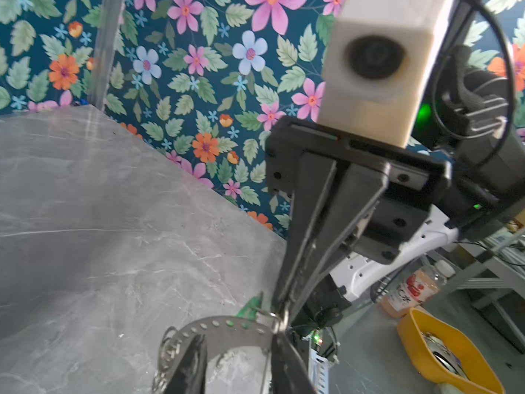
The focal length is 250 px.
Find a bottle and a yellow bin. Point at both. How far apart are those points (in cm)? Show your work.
Bottle: at (423, 282), depth: about 65.3 cm
Yellow bin: at (483, 387), depth: about 57.4 cm
Gap across the image: about 21.8 cm
Depth gap = 65.3 - 57.4 = 7.9 cm
Straight-line distance = sqrt(gap across the image^2 + depth gap^2) = sqrt(21.8^2 + 7.9^2) = 23.2 cm
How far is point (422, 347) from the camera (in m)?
0.593
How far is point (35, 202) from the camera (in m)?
0.436
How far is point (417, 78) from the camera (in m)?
0.086
